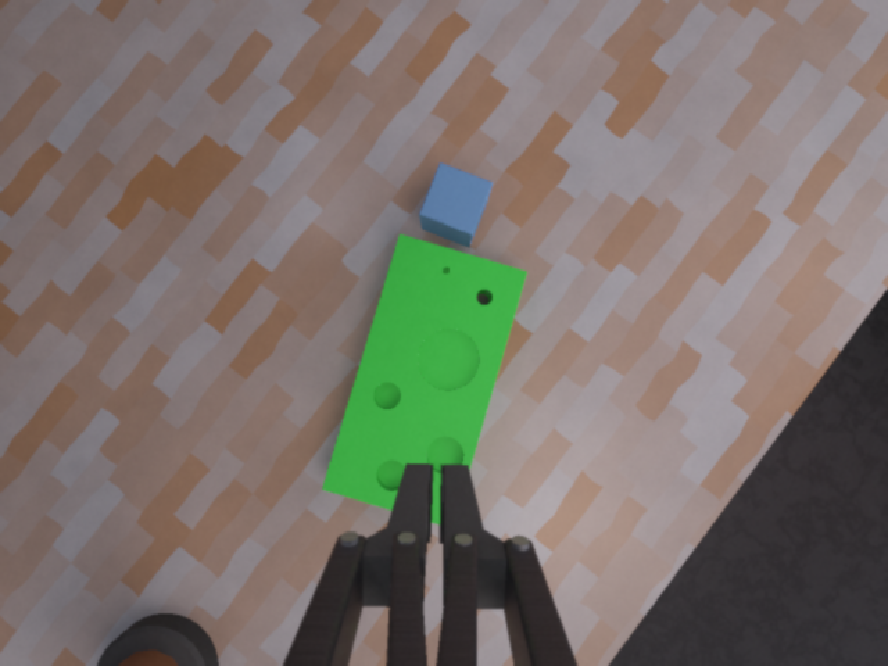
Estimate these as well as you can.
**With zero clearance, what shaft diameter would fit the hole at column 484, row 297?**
13 mm

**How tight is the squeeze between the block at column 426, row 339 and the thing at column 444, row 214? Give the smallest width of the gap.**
12 mm

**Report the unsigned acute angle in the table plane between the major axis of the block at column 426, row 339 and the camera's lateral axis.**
73 deg

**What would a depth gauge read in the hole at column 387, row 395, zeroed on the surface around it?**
8 mm

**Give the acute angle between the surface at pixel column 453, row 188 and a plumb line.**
90 deg

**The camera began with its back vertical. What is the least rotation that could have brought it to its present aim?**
87 deg

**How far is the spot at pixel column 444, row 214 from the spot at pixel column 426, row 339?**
96 mm

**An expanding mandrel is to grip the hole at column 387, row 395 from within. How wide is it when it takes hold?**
21 mm

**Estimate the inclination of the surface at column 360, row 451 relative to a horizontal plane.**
0 deg

